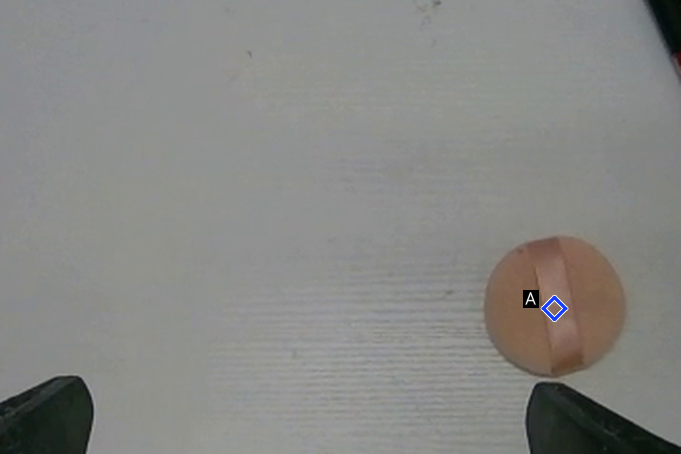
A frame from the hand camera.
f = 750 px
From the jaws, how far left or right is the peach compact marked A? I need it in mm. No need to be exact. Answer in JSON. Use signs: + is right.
{"right_mm": 96}

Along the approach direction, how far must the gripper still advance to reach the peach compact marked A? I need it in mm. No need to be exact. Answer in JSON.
{"answer_mm": 117}

